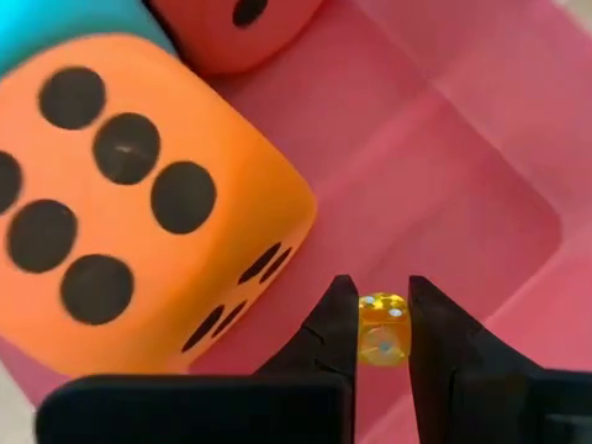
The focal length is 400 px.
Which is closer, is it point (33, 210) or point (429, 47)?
point (33, 210)

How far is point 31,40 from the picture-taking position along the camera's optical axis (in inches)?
4.17

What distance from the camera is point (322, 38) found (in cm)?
18.9

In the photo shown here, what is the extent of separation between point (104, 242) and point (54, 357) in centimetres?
2.9

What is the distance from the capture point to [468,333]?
0.230 feet

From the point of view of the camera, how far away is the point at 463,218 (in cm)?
17.1

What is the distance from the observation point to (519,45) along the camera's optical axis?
0.597ft

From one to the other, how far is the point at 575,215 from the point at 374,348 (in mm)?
135

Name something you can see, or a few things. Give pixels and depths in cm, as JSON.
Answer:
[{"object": "pink tray", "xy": [526, 160], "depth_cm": 17.4}, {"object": "tiny yellow die", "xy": [382, 332], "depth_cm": 9.4}]

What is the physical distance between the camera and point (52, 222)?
0.100 metres

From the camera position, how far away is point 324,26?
0.622ft

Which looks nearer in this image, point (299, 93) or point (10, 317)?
point (10, 317)

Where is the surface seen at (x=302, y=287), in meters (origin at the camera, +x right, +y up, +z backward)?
(0.003, -0.028, -0.173)

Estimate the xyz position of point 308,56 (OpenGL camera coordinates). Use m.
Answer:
(0.006, 0.078, -0.188)

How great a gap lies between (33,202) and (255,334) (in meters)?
0.099

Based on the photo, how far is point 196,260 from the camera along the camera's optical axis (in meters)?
0.095

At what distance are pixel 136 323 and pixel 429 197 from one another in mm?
129
